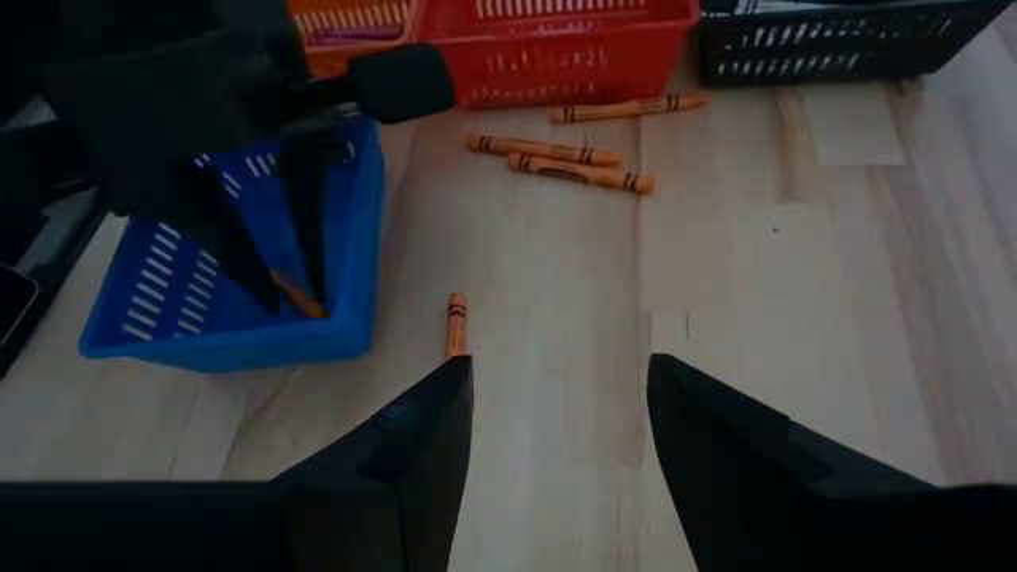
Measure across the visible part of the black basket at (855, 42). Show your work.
Real size ≈ 13.3 cm
Edge pixels: (700, 44), (968, 42)
Size in the image = √((968 − 700)² + (44 − 42)²) = 268 px
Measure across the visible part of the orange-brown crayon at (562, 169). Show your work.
Real size ≈ 8.2 cm
Edge pixels: (508, 159), (653, 186)
Size in the image = √((653 − 508)² + (186 − 159)²) = 147 px
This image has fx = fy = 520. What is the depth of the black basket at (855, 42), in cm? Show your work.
Depth = focal length × real size ÷ size in the image = 520 × 13.3 ÷ 268 = 25.8 cm
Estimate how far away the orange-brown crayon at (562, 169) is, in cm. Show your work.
Depth = focal length × real size ÷ size in the image = 520 × 8.2 ÷ 147 = 29.0 cm
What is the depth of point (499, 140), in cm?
30.1
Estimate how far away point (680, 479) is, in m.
0.09
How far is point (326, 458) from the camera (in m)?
0.06
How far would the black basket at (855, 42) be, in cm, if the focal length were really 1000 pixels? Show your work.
Depth = focal length × real size ÷ size in the image = 1000 × 13.3 ÷ 268 = 49.6 cm
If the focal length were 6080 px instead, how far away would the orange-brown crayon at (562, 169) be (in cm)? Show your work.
Depth = focal length × real size ÷ size in the image = 6080 × 8.2 ÷ 147 = 339.2 cm
